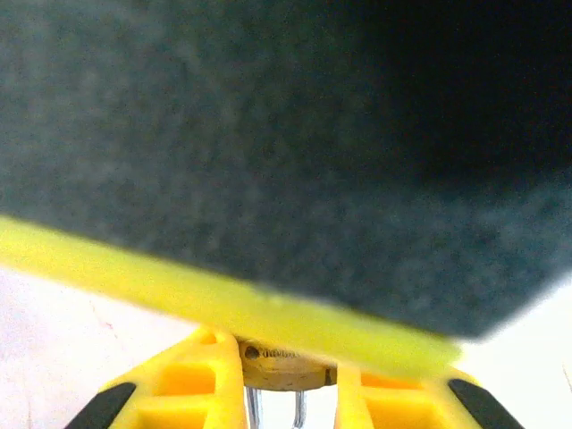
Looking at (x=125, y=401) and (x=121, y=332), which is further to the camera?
(x=121, y=332)

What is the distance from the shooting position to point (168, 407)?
56 mm

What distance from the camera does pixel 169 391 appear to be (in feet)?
0.211

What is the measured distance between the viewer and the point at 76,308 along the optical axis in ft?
0.867

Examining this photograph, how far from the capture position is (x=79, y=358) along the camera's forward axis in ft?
0.851

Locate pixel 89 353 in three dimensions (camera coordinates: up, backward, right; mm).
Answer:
(-102, -256, -145)

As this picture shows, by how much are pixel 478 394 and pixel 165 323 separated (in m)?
0.209

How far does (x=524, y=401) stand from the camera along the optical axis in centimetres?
15.5

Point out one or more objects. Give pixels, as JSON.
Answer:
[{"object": "dark grey yellow-edged slab", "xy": [269, 161]}]

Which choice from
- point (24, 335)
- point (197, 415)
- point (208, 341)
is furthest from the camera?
point (24, 335)

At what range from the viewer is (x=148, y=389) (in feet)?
0.201

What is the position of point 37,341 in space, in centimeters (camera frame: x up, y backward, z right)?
(-10.2, -27.8, -19.9)

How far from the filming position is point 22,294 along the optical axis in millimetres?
289

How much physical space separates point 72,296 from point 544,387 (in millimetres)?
299

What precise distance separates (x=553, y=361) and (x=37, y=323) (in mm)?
342

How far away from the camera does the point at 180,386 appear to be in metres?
0.066

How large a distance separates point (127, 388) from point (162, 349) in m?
0.188
